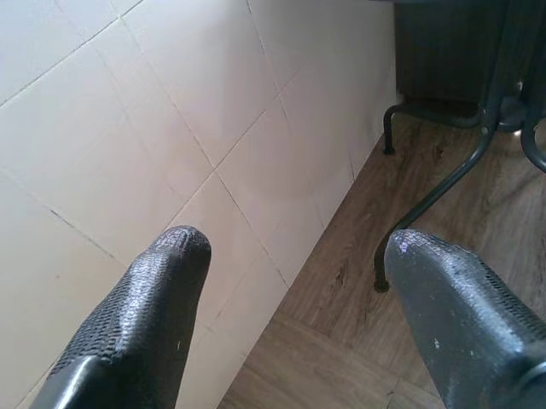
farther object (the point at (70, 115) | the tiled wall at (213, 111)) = tiled wall at (213, 111)
